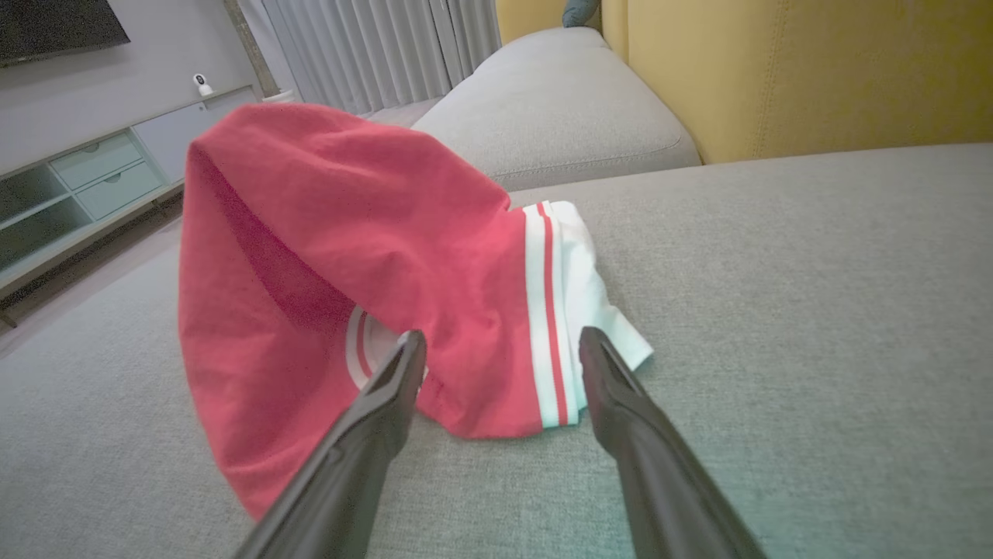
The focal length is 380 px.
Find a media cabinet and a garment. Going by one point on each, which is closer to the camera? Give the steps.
Media cabinet: pixel (86, 193), depth ≈ 166.4 cm
Garment: pixel (349, 257), depth ≈ 16.5 cm
Comparison: 16.5 < 166.4
Closer to the camera: garment
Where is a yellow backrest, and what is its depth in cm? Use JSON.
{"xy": [815, 69], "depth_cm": 37.2}
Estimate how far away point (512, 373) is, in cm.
16.6
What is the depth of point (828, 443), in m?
0.129
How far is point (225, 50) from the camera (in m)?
2.736
